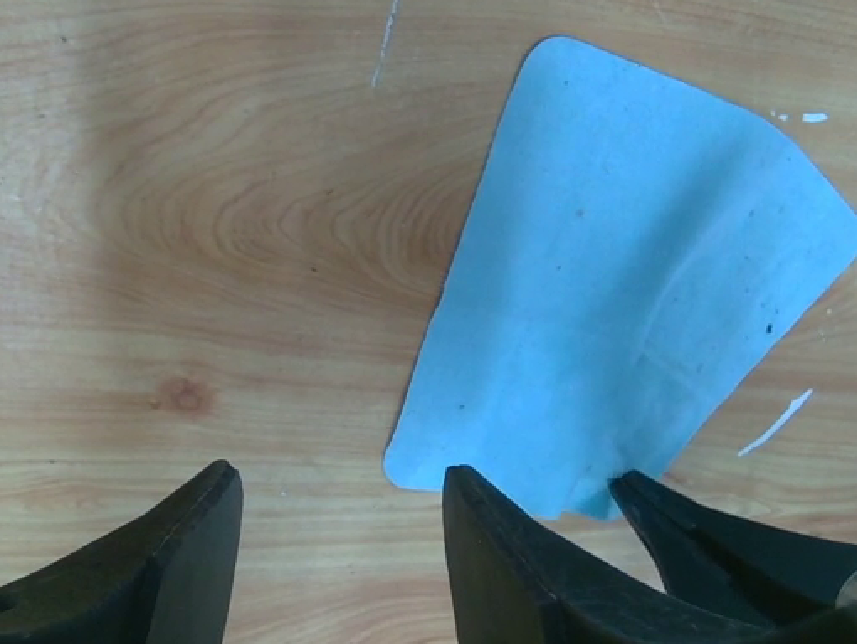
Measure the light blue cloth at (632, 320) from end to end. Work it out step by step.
Actual size ≈ 13.5 cm
Edge pixels: (567, 508), (710, 97)
Size in the image = √((710 − 567)² + (508 − 97)²) = 435 px
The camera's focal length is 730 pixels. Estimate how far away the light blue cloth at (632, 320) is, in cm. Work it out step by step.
Distance = focal length × actual size ÷ size in the image = 730 × 13.5 ÷ 435 = 22.7 cm
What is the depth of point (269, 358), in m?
0.202
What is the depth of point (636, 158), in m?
0.201
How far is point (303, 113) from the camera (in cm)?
17.5
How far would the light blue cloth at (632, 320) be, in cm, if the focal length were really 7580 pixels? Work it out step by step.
Distance = focal length × actual size ÷ size in the image = 7580 × 13.5 ÷ 435 = 235.2 cm
